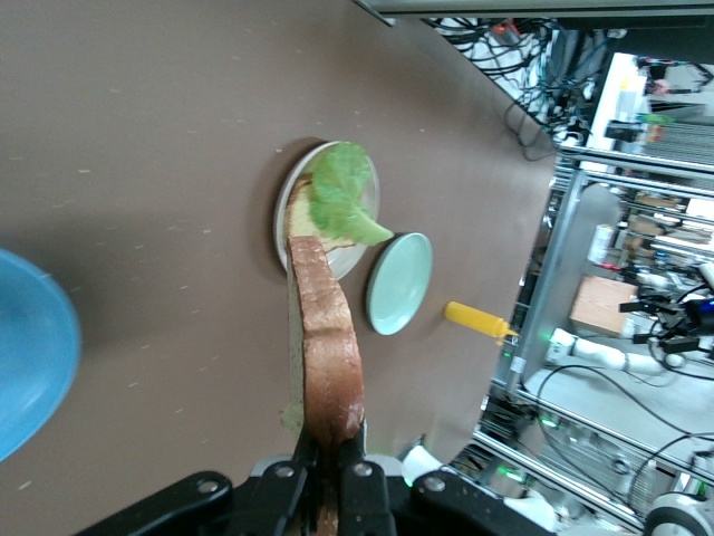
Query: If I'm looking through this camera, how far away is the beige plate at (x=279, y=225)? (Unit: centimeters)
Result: 53.5 cm.
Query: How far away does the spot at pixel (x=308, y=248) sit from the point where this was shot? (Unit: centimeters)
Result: 20.0 cm.
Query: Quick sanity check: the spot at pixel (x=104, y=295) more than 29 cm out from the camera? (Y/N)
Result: Y.
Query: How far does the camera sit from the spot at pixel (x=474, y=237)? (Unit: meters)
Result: 1.128 m.
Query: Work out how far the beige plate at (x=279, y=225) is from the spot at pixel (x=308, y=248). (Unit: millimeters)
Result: 347 mm.
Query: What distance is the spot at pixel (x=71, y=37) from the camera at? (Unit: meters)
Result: 0.320 m.
